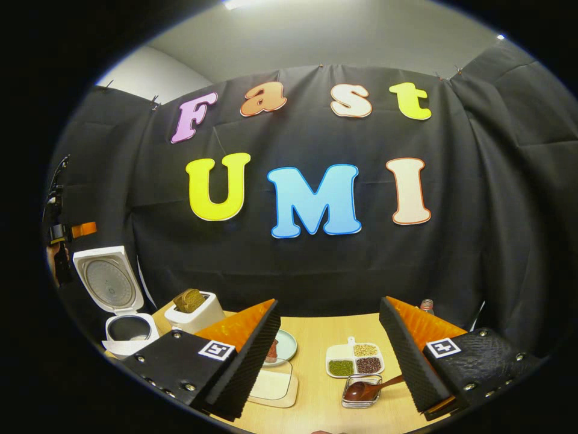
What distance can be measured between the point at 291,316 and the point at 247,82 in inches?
50.90

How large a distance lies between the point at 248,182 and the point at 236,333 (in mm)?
708

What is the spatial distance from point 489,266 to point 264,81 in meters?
1.43

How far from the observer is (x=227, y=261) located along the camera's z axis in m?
0.77

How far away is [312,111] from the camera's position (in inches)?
28.33

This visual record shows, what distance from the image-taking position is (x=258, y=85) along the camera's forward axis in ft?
2.50

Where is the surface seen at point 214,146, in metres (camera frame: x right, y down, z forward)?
(-0.350, -0.349, 0.777)

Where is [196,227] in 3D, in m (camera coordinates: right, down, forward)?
(-0.410, 0.049, 0.786)

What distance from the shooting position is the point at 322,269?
70.2 centimetres

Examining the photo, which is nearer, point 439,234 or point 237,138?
point 439,234

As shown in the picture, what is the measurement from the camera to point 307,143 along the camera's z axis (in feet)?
2.35

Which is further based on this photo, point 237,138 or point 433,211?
point 237,138

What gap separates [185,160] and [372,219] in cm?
88.3

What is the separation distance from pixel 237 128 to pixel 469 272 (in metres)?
1.24

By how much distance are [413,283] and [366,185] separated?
1.649ft

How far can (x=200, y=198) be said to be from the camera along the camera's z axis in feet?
2.55

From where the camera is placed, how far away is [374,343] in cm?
40.3

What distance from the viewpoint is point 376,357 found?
1.123 ft

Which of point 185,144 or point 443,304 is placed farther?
point 185,144

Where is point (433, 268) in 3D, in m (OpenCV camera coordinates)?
(0.584, 0.246, 0.611)

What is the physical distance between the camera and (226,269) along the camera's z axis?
2.515ft
